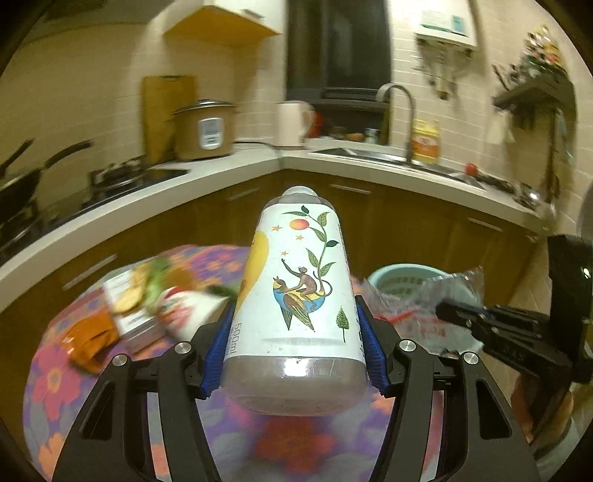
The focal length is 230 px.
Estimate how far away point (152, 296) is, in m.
0.238
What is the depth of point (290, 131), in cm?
95.6
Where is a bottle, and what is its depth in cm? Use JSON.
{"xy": [295, 355], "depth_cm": 7.4}
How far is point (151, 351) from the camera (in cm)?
22.2
